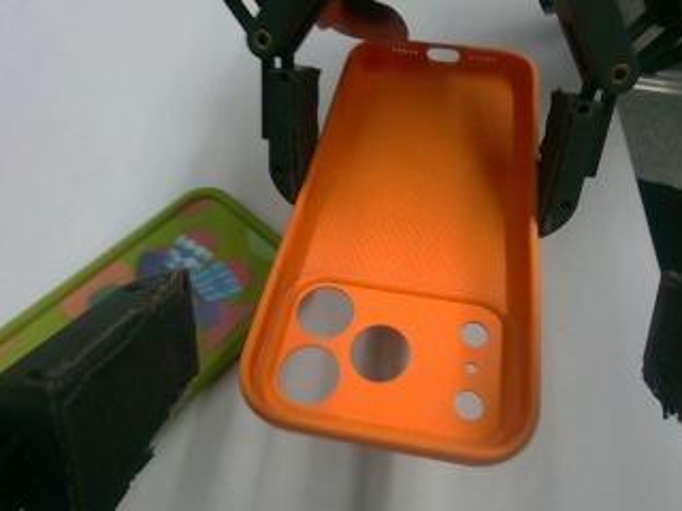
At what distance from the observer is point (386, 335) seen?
0.653 feet

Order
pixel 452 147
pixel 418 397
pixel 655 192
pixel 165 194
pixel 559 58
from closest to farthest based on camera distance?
1. pixel 418 397
2. pixel 452 147
3. pixel 165 194
4. pixel 559 58
5. pixel 655 192

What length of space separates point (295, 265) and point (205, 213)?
9.7 centimetres

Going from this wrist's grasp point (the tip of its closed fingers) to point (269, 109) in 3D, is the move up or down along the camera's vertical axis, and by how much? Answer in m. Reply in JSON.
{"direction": "up", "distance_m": 0.049}

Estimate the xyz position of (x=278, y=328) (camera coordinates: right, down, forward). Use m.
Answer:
(-0.017, 0.021, 0.132)

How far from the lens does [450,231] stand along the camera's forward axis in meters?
0.147

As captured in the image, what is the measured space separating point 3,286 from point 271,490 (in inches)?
5.92

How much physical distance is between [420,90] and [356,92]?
2.5 cm

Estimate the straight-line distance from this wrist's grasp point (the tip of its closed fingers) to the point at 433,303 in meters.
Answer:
0.026

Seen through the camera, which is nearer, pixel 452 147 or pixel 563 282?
pixel 452 147

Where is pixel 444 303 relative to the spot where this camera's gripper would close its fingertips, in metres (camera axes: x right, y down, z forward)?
(0.011, 0.008, 0.023)

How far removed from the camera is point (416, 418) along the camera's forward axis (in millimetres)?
118

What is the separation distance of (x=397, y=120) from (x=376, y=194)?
35mm

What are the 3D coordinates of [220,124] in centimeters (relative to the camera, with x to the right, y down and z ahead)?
(-6.7, -7.4, 26.5)

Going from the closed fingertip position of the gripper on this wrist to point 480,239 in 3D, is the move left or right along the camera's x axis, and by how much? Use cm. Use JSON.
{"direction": "right", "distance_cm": 2.5}

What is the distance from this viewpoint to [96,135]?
0.261m

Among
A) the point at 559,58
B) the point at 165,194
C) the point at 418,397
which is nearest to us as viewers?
the point at 418,397

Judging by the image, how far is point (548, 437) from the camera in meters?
0.180

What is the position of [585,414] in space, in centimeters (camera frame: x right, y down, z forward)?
(10.2, 6.6, 18.4)

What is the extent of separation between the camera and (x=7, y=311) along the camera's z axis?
8.24 inches

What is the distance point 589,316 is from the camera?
20.6 centimetres

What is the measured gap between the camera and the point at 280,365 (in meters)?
0.127

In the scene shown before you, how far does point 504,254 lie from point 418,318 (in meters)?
0.035

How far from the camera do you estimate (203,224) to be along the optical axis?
21.9 cm

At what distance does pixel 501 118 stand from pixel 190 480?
17.8 cm

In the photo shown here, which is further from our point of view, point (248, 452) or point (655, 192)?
point (655, 192)
